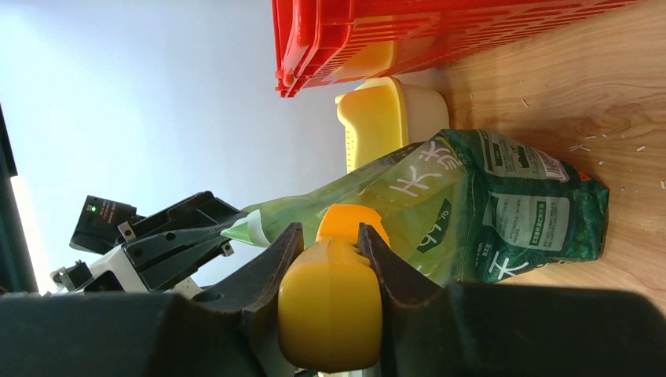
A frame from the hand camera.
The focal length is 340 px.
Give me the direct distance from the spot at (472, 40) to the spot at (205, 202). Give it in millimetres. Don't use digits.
three hundred two millimetres
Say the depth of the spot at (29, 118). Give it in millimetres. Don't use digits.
eight hundred sixty-eight millimetres
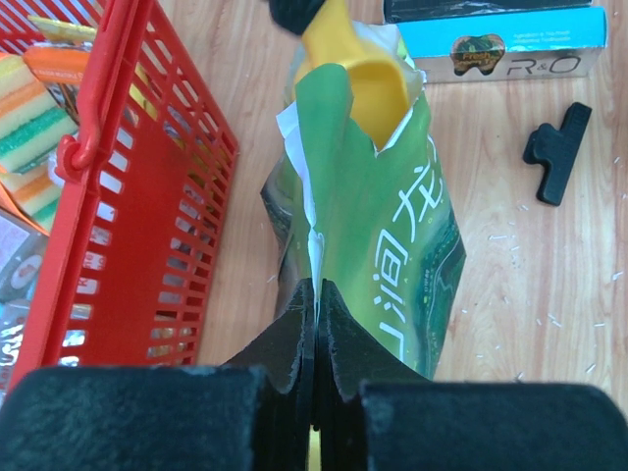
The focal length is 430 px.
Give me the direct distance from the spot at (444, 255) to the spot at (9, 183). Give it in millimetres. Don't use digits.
three hundred sixty millimetres
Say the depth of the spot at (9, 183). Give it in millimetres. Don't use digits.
three hundred sixty-three millimetres
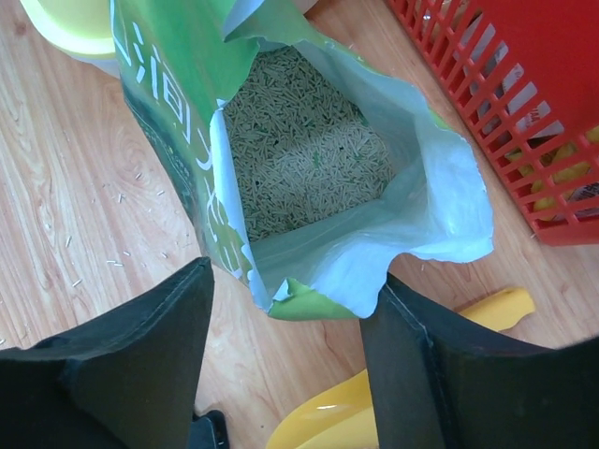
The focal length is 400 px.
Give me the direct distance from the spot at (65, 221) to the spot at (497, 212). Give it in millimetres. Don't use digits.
three hundred seventy-nine millimetres
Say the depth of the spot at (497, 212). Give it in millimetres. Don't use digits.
three hundred fifty-two millimetres
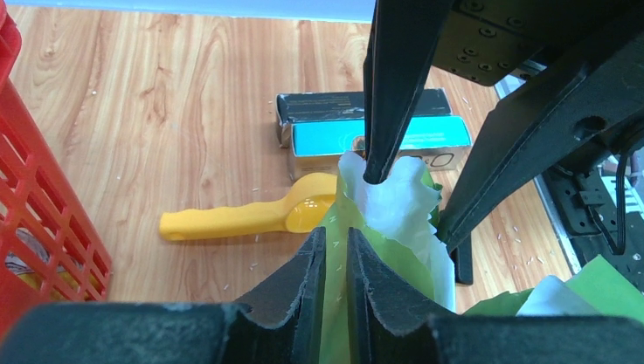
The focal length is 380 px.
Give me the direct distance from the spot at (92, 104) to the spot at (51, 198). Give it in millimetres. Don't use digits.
two hundred thirty-six millimetres
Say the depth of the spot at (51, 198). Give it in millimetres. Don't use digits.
two hundred twenty-six millimetres
